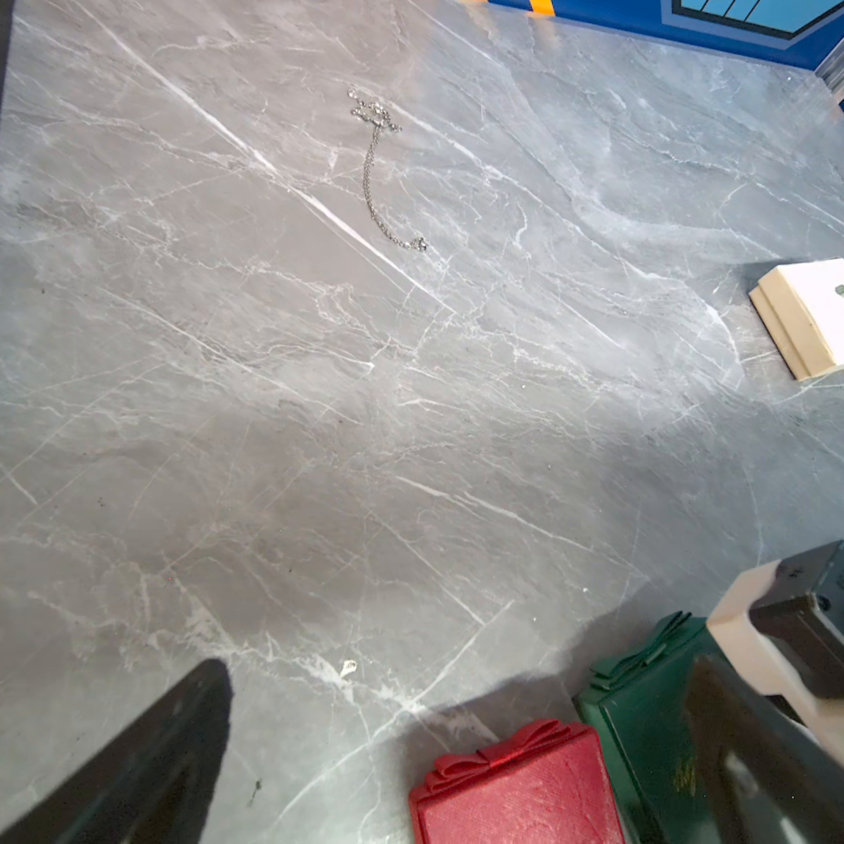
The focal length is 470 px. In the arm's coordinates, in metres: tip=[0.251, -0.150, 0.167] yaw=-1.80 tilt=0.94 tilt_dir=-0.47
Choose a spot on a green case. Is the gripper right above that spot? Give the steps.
Green case: at (629, 705)
Spot straight below the gripper: (363, 662)
Gap right in the picture ≈ 0.120 m
Gap up in the picture ≈ -0.017 m
Picture right, in the arm's axes = (cos(yaw), sin(yaw)) = (cos(-1.80), sin(-1.80)) = (-0.227, -0.974)
Picture up, in the arm's axes = (-sin(yaw), cos(yaw)) = (0.974, -0.227)
Move = gap right × picture right + gap up × picture up = 0.120 × (-0.227, -0.974) + (-0.017) × (0.974, -0.227) = (-0.044, -0.113) m
Target = tip + move = (0.251, -0.150) + (-0.044, -0.113) = (0.207, -0.263) m
Length of the move = √((-0.044)² + (-0.113)²) = 0.121 m
Lined up (within 0.02 m)? 0.121 ≥ 0.02, so no
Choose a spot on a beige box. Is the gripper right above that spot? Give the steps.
Beige box: at (830, 332)
Spot straight below the gripper: (363, 662)
Gap right in the picture ≈ 0.340 m
Gap up in the picture ≈ 0.217 m
Picture right, in the arm's axes = (cos(yaw), sin(yaw)) = (cos(-1.80), sin(-1.80)) = (-0.227, -0.974)
Picture up, in the arm's axes = (-sin(yaw), cos(yaw)) = (0.974, -0.227)
Move = gap right × picture right + gap up × picture up = 0.340 × (-0.227, -0.974) + 0.217 × (0.974, -0.227) = (0.134, -0.380) m
Target = tip + move = (0.251, -0.150) + (0.134, -0.380) = (0.385, -0.530) m
Length of the move = √(0.134² + (-0.380)²) = 0.403 m
Lined up (within 0.02 m)? 0.403 ≥ 0.02, so no
